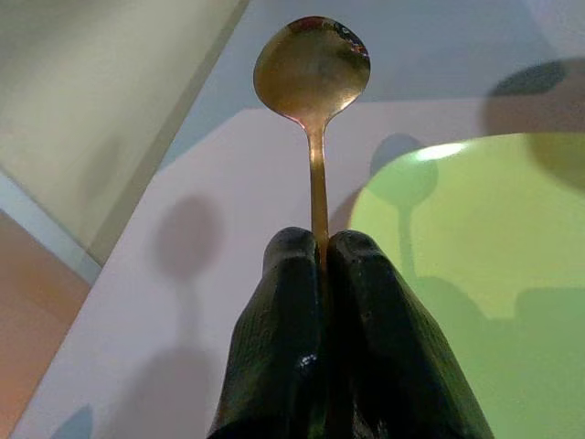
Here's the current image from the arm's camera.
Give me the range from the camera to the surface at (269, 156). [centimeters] 26.3 cm
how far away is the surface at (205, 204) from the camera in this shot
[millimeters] 243 mm
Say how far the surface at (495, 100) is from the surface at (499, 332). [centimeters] 17.4 cm
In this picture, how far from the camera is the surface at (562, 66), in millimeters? 265 mm
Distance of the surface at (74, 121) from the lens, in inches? 10.0 in
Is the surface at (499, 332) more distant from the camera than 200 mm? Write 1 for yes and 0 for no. 0
